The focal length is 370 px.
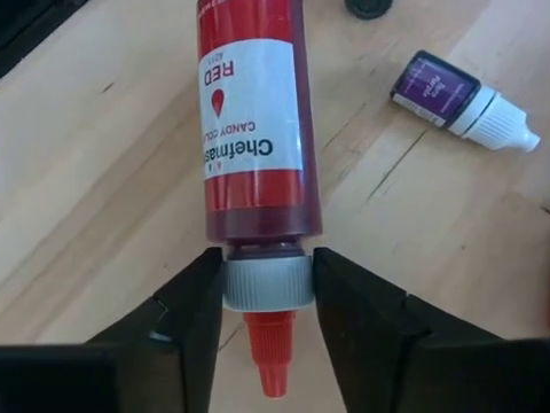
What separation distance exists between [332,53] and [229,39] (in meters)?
0.064

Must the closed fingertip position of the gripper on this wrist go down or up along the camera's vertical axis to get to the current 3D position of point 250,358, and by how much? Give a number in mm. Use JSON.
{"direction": "down", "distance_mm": 30}

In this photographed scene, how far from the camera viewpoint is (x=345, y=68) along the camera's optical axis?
150 millimetres

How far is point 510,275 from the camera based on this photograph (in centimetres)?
12.6

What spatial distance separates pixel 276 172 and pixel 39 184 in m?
0.099

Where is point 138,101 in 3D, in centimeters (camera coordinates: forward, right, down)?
(14.6, -5.5, -4.2)

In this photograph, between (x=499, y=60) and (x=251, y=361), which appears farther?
(x=499, y=60)

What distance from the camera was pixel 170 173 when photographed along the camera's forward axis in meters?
0.137

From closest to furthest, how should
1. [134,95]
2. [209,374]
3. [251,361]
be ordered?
[209,374], [251,361], [134,95]

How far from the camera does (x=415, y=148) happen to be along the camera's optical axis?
14.0 cm

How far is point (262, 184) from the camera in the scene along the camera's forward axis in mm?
96

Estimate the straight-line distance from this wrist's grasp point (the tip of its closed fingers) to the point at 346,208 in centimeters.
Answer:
3.8

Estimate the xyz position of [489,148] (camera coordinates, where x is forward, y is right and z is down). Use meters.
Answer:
(0.136, 0.074, -0.020)

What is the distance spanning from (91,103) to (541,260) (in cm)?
17.2

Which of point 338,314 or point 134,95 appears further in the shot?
point 134,95

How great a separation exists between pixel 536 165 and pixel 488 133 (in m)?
0.024

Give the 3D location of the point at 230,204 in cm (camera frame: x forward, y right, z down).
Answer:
(9.8, -1.2, 0.0)

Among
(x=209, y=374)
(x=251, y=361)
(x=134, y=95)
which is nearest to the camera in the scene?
(x=209, y=374)

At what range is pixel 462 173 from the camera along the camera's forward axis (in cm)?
13.7

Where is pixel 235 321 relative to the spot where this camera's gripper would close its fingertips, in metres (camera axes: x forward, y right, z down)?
(0.012, -0.013, 0.019)

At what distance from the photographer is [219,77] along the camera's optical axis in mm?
102

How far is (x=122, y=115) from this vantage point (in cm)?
14.4

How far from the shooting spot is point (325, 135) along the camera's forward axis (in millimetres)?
141

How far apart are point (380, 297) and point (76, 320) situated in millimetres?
101

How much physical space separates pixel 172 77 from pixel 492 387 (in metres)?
0.144

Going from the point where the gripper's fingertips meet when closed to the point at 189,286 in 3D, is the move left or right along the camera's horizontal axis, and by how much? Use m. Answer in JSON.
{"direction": "left", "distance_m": 0.019}

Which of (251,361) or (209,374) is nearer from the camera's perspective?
(209,374)
